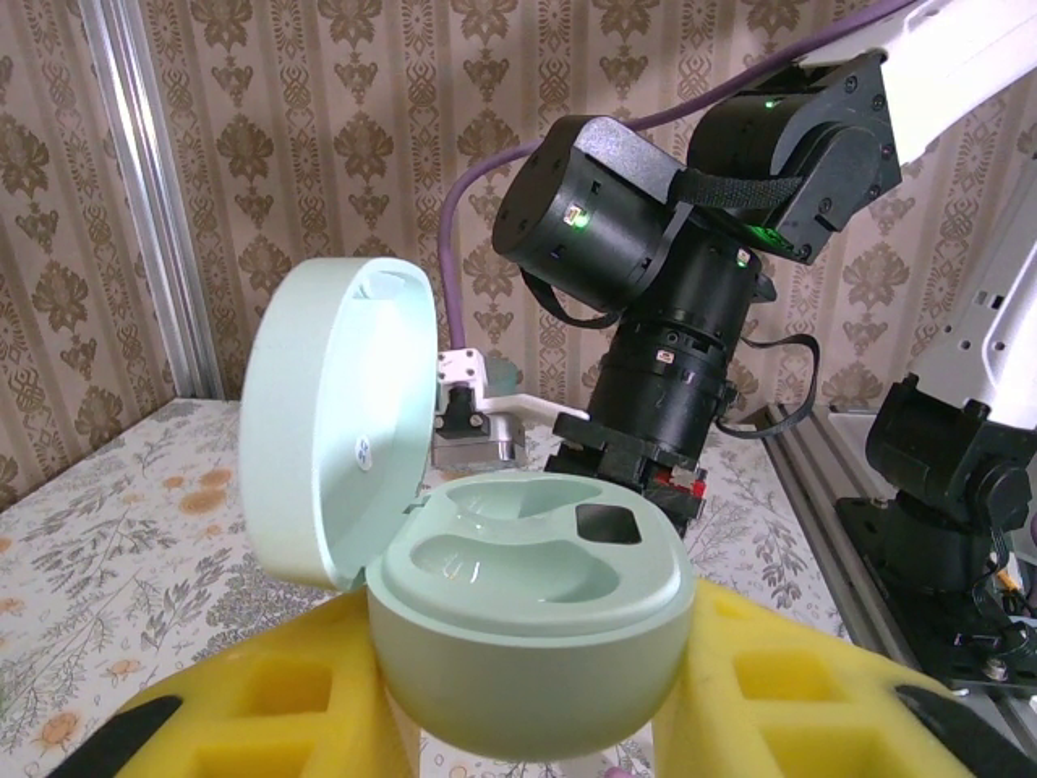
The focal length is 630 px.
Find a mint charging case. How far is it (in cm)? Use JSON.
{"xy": [527, 624], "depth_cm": 6.5}
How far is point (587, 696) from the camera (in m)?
0.066
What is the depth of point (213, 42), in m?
0.675
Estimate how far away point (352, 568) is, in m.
0.088
